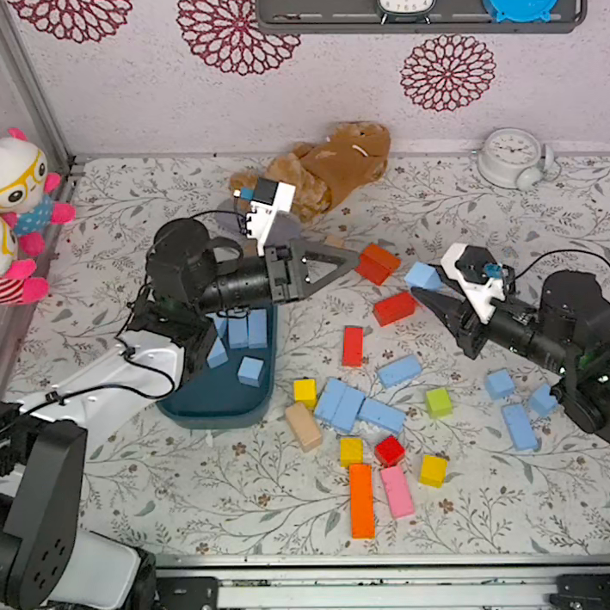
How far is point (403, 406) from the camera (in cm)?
92.4
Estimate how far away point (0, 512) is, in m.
0.46
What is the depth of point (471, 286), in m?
0.67
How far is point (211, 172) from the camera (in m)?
1.23
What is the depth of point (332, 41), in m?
1.10
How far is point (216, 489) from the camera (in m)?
0.85
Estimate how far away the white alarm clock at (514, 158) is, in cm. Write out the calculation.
Opposite edges: (488, 133), (539, 184)
Physical span ≈ 14.0 cm
Apparent span = √((539 − 488)² + (184 − 133)²) = 72 px
Focal length ≈ 640 px
Depth = focal length × physical span ÷ apparent span = 640 × 14.0 ÷ 72 = 124.4 cm
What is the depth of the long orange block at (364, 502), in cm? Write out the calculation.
Opposite edges: (364, 464), (364, 540)
Physical span ≈ 9.3 cm
Apparent span = 540 − 464 = 76 px
Depth = focal length × physical span ÷ apparent span = 640 × 9.3 ÷ 76 = 78.3 cm
